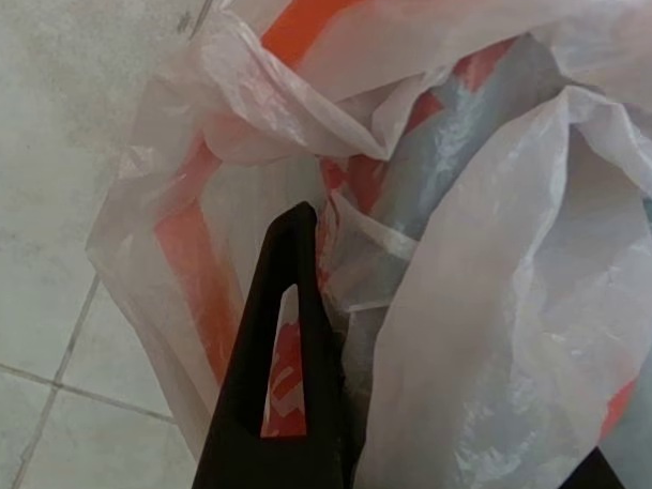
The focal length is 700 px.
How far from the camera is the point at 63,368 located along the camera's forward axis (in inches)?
14.18

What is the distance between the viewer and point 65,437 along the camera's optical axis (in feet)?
1.204

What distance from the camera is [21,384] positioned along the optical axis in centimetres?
35.6

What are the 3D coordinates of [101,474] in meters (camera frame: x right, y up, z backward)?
(-0.125, -0.127, -0.376)

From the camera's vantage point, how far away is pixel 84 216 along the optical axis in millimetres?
346

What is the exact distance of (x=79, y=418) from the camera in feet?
1.202

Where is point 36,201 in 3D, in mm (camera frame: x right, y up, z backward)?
(-144, 21, -340)

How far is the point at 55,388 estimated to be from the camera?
14.22 inches

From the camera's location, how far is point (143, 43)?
1.112ft

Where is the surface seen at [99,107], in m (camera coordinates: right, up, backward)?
(-0.112, 0.067, -0.339)

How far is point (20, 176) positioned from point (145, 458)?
166 mm

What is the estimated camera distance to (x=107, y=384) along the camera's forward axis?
366 millimetres

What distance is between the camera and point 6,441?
361 millimetres
